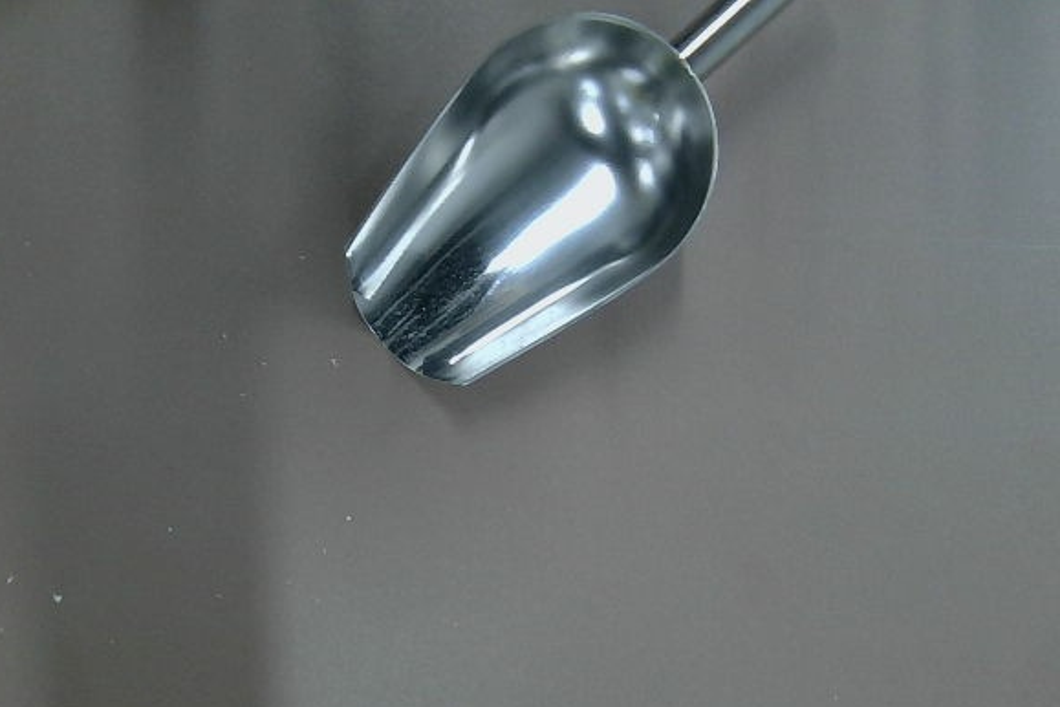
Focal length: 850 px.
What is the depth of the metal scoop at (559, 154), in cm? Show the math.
Actual size ≈ 9.8 cm
Edge pixels: (463, 84), (680, 243)
Size in pixels = √((680 − 463)² + (243 − 84)²) = 269 px
Distance from the camera = focal length × actual size / size in pixels = 850 × 9.8 / 269 = 31.0 cm
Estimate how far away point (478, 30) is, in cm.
33.8
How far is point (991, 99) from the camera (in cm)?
35.2
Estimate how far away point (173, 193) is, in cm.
33.2
